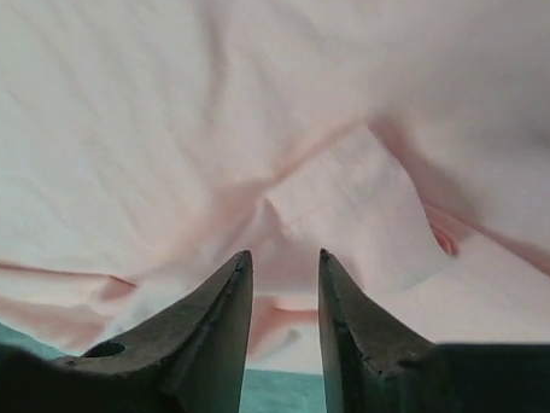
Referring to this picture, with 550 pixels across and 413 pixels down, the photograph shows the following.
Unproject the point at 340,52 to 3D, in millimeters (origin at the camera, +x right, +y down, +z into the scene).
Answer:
(25, -58, 178)

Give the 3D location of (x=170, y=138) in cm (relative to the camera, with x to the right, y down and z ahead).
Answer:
(-5.0, -3.3, 23.1)

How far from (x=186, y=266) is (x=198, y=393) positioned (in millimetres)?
193

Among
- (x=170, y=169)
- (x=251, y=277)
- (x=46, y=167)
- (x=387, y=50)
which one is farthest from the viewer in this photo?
(x=46, y=167)

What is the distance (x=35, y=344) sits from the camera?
0.39 m

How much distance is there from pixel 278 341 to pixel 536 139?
15.7 cm

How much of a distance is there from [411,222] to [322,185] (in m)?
0.04

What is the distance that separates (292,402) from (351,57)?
0.688 feet

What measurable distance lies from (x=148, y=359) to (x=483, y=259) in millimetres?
162

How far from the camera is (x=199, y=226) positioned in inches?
9.88

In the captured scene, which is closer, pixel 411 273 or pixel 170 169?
pixel 411 273

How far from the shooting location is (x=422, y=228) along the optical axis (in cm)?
19.3

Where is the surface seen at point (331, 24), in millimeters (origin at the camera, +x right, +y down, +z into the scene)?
(21, -67, 174)

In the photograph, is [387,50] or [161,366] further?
[387,50]

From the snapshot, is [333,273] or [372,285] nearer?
[333,273]

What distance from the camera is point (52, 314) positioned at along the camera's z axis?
355 millimetres

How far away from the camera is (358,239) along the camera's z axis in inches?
7.97

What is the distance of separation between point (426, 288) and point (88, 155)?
0.614ft

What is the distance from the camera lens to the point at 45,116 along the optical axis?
26.0 centimetres

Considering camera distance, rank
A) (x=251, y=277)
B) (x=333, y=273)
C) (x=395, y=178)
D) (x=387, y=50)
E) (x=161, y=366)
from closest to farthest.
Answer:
(x=161, y=366)
(x=333, y=273)
(x=251, y=277)
(x=387, y=50)
(x=395, y=178)

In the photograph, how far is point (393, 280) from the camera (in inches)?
7.97

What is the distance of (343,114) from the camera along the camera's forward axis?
0.19m

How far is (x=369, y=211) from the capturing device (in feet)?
0.65
